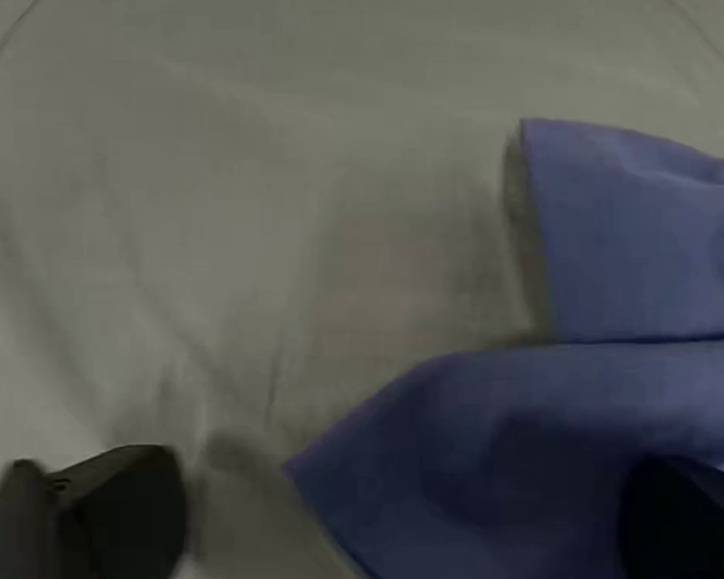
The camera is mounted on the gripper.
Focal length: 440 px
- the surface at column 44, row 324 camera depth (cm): 11
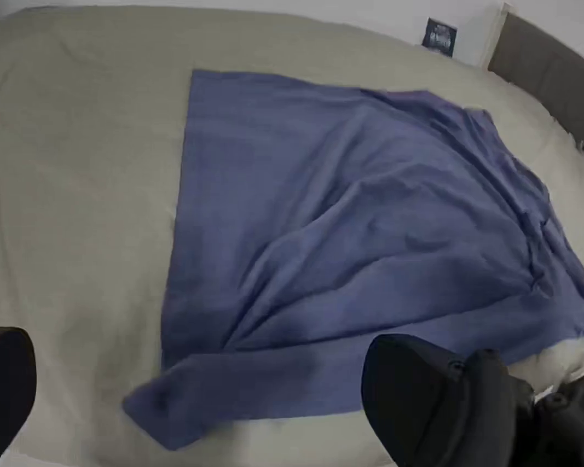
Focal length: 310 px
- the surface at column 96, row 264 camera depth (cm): 21
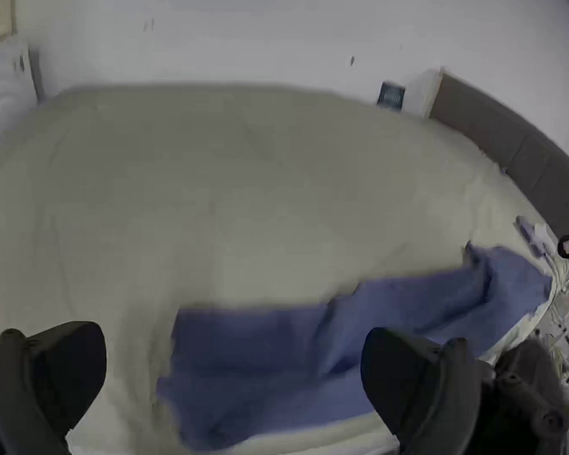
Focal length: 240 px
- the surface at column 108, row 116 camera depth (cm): 46
